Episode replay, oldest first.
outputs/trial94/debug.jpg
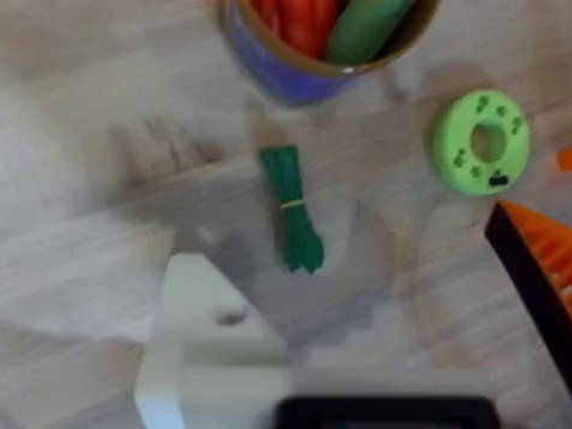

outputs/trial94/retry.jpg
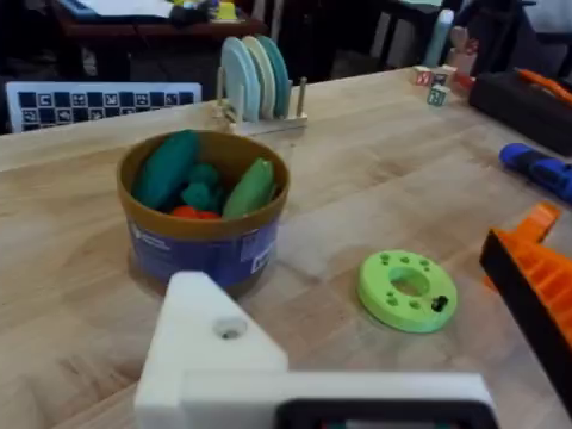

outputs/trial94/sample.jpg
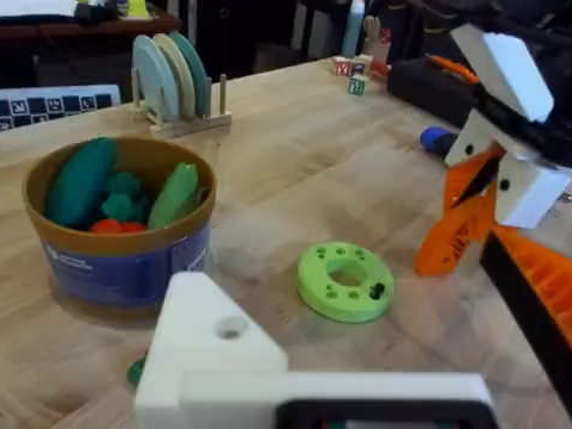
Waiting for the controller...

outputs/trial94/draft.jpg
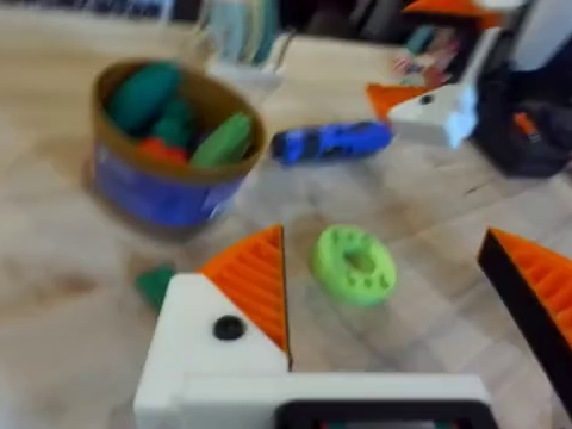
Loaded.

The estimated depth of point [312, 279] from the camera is 41.0 cm.
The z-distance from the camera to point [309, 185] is 50.8 cm.
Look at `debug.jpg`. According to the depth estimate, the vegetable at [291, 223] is 34.8 cm from the camera.
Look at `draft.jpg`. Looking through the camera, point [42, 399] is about 25.5 cm away.
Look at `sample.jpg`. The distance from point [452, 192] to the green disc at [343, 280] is 13.2 cm.
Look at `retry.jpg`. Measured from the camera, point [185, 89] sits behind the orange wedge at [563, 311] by 142.8 cm.
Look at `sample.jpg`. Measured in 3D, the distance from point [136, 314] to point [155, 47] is 35.6 cm.
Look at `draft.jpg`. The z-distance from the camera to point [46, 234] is 32.5 cm.
